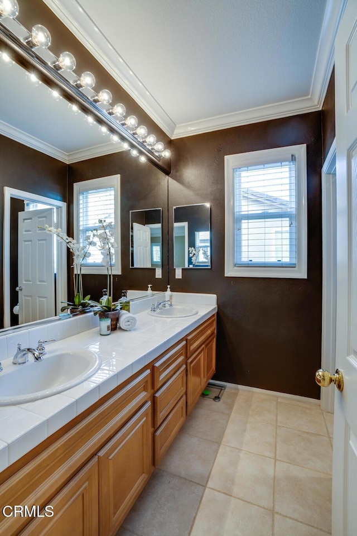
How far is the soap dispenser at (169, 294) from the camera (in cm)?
257.8
